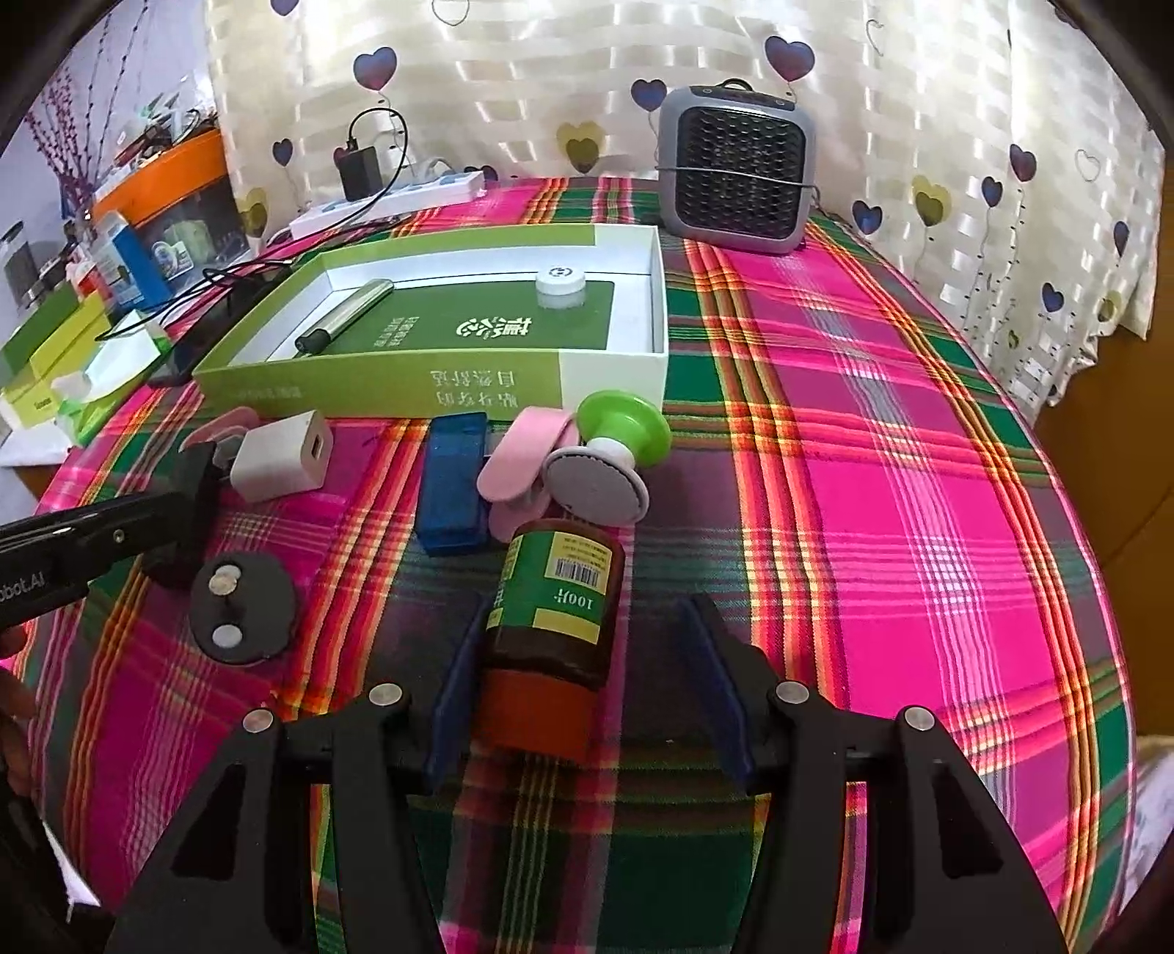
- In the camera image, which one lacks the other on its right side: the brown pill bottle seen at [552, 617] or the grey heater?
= the grey heater
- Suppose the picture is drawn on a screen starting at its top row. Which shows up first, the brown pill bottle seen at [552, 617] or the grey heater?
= the grey heater
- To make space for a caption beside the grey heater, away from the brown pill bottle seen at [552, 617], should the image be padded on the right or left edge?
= right
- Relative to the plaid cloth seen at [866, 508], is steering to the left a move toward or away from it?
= away from
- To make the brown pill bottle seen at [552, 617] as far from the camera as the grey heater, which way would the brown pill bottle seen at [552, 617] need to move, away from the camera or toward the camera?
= away from the camera
